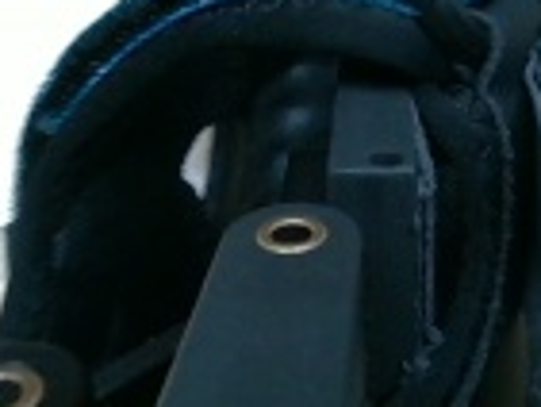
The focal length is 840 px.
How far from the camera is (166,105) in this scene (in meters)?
0.11

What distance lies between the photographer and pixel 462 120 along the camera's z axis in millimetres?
95

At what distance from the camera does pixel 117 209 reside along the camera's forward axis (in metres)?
0.11

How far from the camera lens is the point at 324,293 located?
2.74 inches

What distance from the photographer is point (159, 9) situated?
0.10m

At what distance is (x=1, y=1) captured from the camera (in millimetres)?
201

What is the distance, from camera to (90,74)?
109 millimetres

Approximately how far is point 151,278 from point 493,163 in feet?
0.15

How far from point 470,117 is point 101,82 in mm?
46

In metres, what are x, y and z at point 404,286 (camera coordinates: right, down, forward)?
(0.014, 0.008, 0.083)

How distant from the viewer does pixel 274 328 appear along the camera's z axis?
6.6 cm

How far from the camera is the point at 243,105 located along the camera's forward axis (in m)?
0.11

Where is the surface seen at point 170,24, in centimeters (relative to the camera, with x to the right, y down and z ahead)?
(-1.2, -2.2, 10.4)

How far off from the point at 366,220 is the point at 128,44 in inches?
1.66

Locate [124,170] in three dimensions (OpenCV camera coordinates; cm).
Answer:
(-1.8, -0.4, 11.1)

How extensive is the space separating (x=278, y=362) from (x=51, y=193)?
5.7 cm
